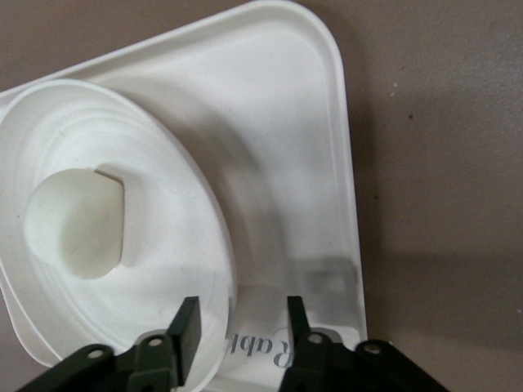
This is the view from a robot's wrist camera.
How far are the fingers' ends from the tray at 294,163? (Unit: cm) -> The tray at 294,163 is 8.1 cm away.
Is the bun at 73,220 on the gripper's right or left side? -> The bun at 73,220? left.
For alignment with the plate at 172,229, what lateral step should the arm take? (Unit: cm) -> It's 4.3 cm to the left.
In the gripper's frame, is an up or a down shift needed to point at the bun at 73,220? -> Move up.
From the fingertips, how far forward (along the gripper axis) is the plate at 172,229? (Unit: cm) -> 3.1 cm along the approach axis.
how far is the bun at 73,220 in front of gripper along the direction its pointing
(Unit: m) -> Around 0.012 m forward.
